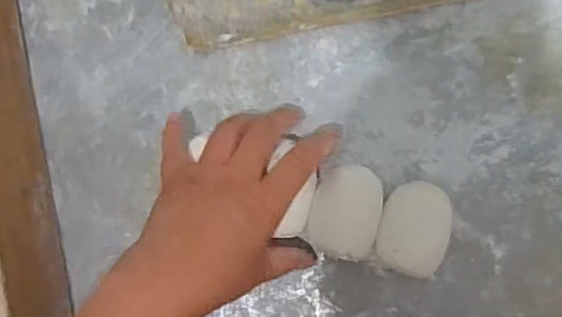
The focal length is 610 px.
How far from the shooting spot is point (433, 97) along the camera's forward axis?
0.437 metres

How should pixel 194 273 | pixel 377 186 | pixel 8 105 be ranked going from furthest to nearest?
pixel 8 105, pixel 377 186, pixel 194 273

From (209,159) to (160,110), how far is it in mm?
95

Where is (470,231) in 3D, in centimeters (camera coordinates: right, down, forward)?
(13.8, 5.3, 42.9)

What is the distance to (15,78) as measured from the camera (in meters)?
0.482

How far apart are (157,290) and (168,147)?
0.115 metres

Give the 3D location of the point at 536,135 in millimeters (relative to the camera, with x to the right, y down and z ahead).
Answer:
(185, -17, 425)

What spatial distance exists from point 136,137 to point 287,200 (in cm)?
15.1

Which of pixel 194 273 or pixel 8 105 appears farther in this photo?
pixel 8 105

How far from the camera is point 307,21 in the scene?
0.444 meters

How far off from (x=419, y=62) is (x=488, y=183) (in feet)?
0.335

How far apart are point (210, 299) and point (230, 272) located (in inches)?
0.76

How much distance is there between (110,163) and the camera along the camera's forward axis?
1.581 feet

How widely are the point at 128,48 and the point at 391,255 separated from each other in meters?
0.256

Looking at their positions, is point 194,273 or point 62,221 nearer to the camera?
point 194,273

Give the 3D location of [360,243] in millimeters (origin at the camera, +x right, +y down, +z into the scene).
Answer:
(54, 58, 407)

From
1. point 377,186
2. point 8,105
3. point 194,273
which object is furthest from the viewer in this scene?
point 8,105

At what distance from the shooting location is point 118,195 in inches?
18.85

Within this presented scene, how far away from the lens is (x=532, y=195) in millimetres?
420

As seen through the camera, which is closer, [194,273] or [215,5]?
[194,273]

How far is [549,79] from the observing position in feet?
1.391

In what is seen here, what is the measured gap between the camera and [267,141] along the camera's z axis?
0.404m

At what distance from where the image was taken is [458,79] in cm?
43.7
